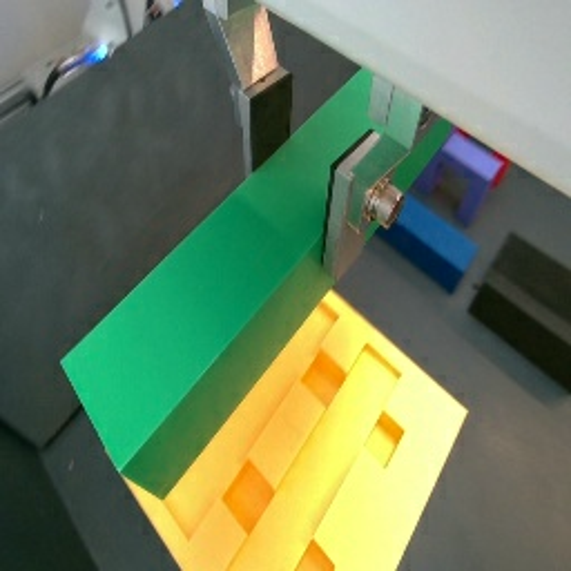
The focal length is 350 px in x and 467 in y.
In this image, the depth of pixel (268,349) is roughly 5.9 inches.
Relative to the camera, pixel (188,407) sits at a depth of 4.6 inches.
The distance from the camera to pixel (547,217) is 18.3 inches.
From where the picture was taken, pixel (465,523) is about 12.6 inches away.
